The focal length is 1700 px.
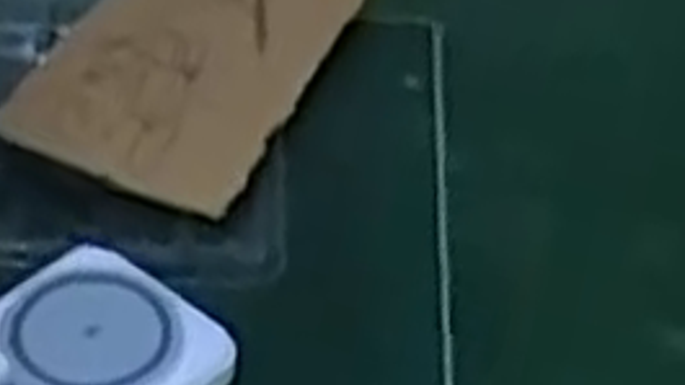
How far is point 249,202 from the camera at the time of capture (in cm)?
60.8

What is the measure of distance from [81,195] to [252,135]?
0.210 feet

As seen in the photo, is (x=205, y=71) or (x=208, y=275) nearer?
(x=208, y=275)

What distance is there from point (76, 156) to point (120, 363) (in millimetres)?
105

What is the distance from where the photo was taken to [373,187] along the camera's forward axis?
0.632 m

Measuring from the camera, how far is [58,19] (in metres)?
0.681

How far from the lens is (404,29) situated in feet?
2.228

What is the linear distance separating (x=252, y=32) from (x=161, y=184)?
0.302 feet

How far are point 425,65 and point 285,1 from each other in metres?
0.060

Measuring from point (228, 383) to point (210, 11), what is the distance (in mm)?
187

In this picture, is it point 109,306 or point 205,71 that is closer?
point 109,306

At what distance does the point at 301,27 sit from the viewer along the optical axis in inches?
25.78

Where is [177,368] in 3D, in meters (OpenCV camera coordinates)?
(-0.050, 0.054, 0.516)

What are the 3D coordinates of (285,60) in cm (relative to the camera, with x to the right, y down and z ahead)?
(-2.2, -5.0, 64.5)

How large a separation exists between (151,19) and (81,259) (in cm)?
14.5

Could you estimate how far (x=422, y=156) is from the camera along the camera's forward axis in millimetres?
642

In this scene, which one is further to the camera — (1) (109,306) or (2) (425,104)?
(2) (425,104)

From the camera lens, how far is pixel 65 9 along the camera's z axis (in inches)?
27.17

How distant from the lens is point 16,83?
0.623 meters

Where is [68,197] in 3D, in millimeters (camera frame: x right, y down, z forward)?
(-97, 2, 598)

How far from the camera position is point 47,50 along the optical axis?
64.6 cm
